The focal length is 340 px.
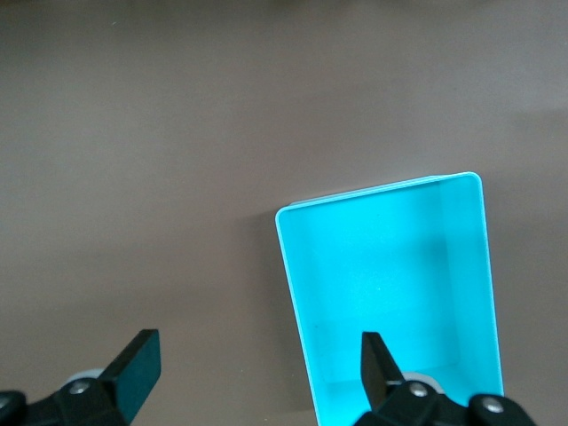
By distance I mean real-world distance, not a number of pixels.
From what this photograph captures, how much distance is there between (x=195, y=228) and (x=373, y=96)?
31.9cm

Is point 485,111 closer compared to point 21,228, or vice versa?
point 485,111

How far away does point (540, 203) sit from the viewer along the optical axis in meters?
0.489

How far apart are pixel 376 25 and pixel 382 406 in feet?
1.597

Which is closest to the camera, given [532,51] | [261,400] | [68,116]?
[532,51]

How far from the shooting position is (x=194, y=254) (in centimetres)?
52.3

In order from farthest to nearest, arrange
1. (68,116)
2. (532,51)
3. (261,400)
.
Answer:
1. (261,400)
2. (68,116)
3. (532,51)

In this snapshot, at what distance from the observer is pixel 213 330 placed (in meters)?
0.542

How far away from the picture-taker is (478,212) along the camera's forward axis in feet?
1.327

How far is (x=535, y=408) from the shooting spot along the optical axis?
541mm

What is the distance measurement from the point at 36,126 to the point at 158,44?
0.718 feet

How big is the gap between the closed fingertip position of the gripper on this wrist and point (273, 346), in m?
0.407

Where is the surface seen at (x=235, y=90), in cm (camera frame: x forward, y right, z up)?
(48.2, -7.1, 17.4)

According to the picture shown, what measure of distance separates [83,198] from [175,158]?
0.156 metres

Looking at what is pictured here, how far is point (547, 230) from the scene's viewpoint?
19.48 inches

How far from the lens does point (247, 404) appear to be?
0.561 m

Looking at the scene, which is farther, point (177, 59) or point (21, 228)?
point (21, 228)

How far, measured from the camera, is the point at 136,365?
126 mm

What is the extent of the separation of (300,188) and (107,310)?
36.2 cm

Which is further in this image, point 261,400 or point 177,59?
point 261,400

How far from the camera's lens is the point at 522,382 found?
0.535 metres

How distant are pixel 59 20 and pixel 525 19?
636 millimetres

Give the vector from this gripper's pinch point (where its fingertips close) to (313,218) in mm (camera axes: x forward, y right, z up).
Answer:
(343, 51, 53)

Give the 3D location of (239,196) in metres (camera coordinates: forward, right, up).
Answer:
(0.506, -0.069, 0.026)

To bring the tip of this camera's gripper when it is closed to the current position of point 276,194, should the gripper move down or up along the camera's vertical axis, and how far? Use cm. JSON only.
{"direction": "up", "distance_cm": 8.8}

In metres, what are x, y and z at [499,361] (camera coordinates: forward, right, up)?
(0.423, 0.265, -0.183)

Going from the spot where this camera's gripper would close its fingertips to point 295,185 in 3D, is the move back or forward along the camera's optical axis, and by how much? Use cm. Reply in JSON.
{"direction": "forward", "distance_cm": 33.6}
